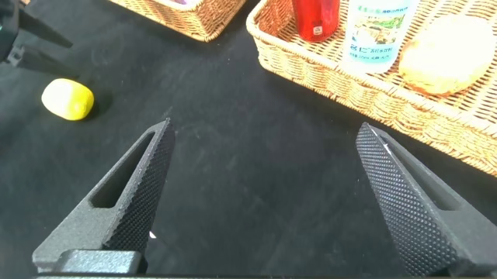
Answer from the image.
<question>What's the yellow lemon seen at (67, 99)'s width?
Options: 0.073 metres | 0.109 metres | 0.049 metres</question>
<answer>0.073 metres</answer>
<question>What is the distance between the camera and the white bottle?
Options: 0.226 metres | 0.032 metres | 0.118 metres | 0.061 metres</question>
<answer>0.226 metres</answer>
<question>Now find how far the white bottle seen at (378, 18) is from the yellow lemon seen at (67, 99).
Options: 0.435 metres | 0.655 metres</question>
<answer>0.435 metres</answer>
